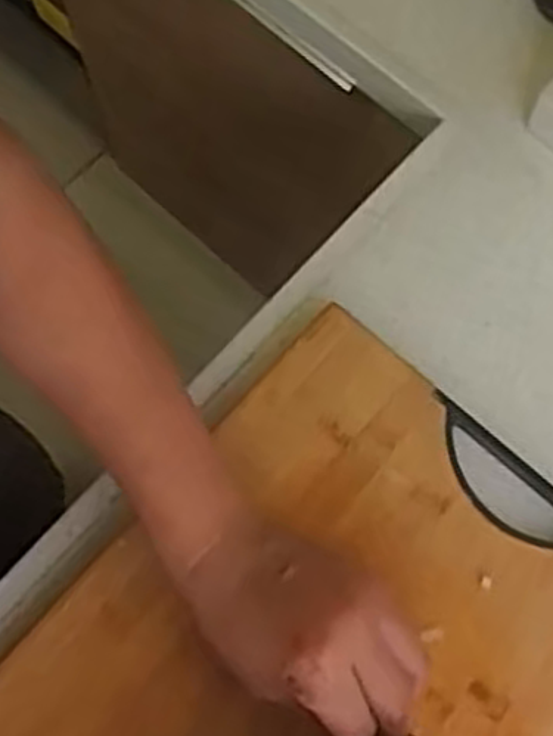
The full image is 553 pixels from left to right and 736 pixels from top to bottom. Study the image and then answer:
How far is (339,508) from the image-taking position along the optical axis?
1.828ft

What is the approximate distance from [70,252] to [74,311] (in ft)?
0.089

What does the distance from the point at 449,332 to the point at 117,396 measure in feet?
0.694

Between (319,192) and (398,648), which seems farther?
(319,192)

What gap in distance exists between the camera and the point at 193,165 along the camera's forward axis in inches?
45.66

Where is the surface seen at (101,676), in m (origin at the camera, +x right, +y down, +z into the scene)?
(-0.085, 0.147, 0.534)

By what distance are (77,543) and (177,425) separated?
11.4cm

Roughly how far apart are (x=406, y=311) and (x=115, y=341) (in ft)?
0.643

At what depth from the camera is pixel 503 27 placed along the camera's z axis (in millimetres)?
649

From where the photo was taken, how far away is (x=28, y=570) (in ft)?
1.840

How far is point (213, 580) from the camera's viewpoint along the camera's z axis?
1.586ft

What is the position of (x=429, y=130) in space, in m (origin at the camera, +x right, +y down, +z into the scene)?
(0.100, -0.155, 0.652)

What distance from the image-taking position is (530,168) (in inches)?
24.65

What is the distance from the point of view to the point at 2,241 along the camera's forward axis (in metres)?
0.441

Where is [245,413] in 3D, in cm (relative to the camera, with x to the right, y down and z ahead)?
(-1.6, 2.2, 56.7)

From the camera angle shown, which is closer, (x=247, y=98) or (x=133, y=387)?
(x=133, y=387)

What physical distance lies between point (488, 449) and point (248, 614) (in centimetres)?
17.3

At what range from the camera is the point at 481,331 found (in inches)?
23.56

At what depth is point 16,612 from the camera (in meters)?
0.557

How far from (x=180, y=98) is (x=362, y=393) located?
0.556m
